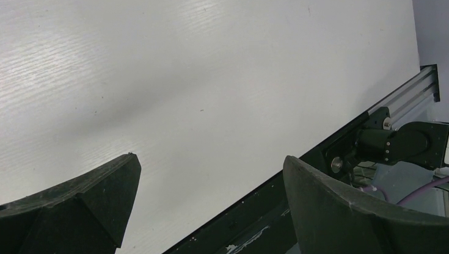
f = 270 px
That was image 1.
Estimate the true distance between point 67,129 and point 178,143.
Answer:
It's about 12.3 centimetres.
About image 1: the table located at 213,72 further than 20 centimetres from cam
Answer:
yes
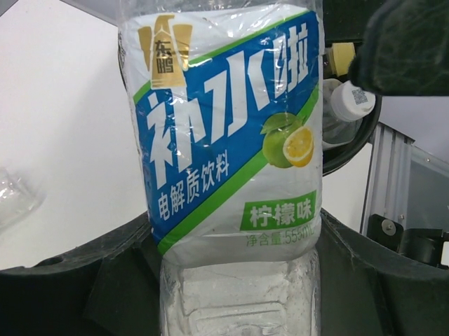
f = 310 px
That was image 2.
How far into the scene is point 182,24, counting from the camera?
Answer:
7.7 centimetres, roughly.
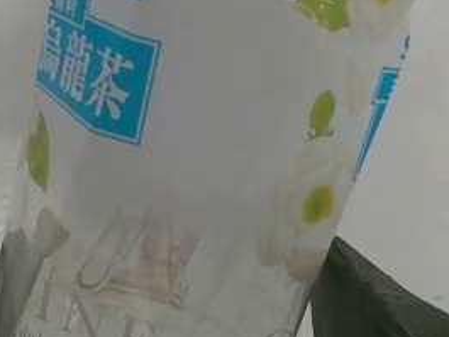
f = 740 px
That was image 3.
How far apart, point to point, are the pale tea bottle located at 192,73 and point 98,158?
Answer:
About 2.0 centimetres apart.
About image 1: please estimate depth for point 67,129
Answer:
I'd say 26.8 centimetres.
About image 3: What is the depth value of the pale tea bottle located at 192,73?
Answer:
It's about 10.9 centimetres away.
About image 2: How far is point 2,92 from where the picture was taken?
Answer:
48.8 centimetres or so.
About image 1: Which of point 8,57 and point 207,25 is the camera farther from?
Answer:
Point 207,25, it's more distant.
